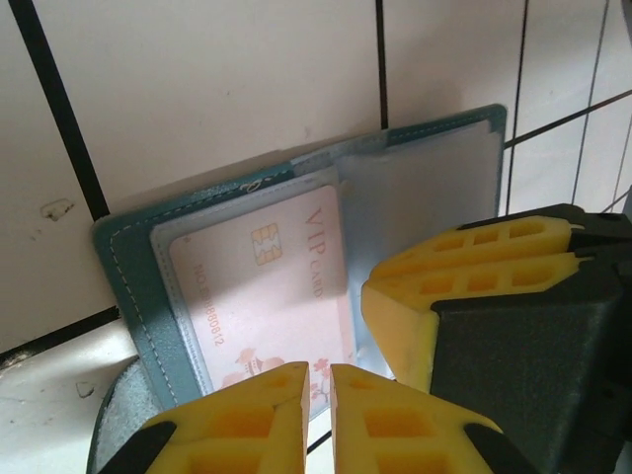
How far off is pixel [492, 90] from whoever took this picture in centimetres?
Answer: 18.3 cm
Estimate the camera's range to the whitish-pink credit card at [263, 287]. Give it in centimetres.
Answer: 11.9 cm
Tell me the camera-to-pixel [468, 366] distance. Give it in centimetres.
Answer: 9.7 cm
